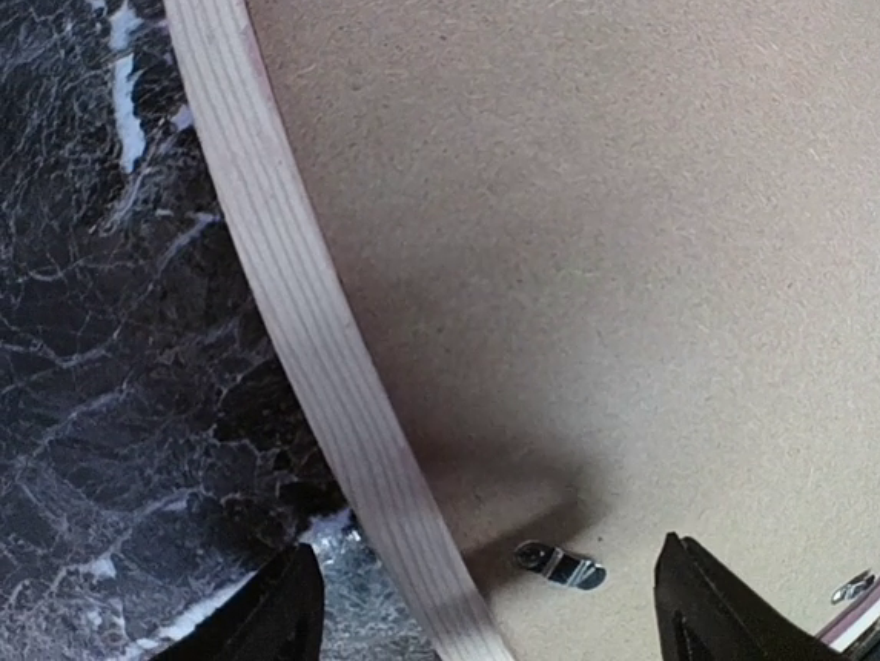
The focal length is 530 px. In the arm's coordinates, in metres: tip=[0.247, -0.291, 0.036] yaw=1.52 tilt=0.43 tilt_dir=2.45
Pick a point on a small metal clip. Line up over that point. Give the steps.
Small metal clip: pixel (569, 569)
Where the gripper would land: (473, 539)
Gap right in the image ≈ 0.022 m
Gap up in the image ≈ -0.013 m
Image right, in the arm's axes = (cos(yaw), sin(yaw)) = (cos(1.52), sin(1.52)) = (0.051, 0.999)
Image up, in the arm's axes = (-sin(yaw), cos(yaw)) = (-0.999, 0.051)
Move = gap right × image right + gap up × image up = 0.022 × (0.051, 0.999) + (-0.013) × (-0.999, 0.051) = (0.014, 0.021) m
New position = tip + move = (0.247, -0.291) + (0.014, 0.021) = (0.261, -0.270) m
Distance to move = √(0.014² + 0.021²) = 0.025 m
Lined up to begin with (within 0.02 m)? 0.025 ≥ 0.02, so no
